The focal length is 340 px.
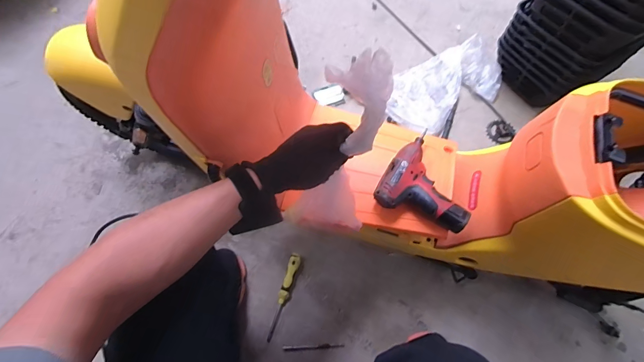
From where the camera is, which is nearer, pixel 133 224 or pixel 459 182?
pixel 133 224

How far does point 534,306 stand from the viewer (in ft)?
2.749

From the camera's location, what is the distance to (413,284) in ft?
2.815

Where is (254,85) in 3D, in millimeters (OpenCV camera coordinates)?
(-99, -140, 502)

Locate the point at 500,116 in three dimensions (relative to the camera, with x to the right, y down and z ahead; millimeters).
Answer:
(546, -197, 1049)

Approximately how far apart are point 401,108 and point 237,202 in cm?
79.0

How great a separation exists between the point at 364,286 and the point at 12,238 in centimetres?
92.4

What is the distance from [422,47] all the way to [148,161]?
944 millimetres

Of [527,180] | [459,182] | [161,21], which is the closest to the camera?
[161,21]

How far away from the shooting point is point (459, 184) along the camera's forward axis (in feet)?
2.397

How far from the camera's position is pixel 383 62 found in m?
0.373

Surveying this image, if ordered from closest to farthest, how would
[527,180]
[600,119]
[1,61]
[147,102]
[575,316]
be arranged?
[147,102] → [600,119] → [527,180] → [575,316] → [1,61]

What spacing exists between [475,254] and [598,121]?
0.331 metres

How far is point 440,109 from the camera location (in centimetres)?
104.6

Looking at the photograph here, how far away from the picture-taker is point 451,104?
1047mm

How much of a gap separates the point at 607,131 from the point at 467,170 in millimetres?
286

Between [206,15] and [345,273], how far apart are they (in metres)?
0.708

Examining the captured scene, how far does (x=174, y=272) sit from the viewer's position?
350 millimetres

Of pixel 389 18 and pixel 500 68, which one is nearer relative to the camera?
pixel 500 68

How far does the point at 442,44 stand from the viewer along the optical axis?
117.0 centimetres

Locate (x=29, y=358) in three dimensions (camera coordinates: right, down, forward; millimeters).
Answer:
(-224, 136, 263)

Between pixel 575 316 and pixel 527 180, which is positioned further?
pixel 575 316

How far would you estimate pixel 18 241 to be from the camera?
0.895 meters
